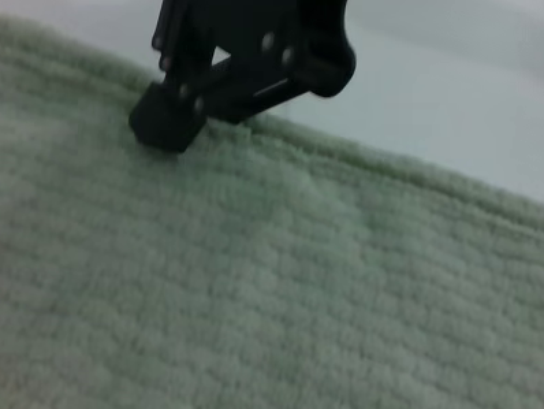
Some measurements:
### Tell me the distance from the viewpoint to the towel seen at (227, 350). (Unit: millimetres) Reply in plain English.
The camera is 238 mm from the towel seen at (227, 350).

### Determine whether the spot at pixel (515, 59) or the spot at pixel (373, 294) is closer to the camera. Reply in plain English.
That would be the spot at pixel (373, 294).

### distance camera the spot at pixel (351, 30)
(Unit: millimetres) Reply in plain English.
It's roughly 389 mm from the lens.

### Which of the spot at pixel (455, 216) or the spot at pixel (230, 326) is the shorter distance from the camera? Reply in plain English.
Pretty sure it's the spot at pixel (230, 326).

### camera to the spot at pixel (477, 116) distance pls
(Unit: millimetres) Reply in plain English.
Roughly 361 mm.

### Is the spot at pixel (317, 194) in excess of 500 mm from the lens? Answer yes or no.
no

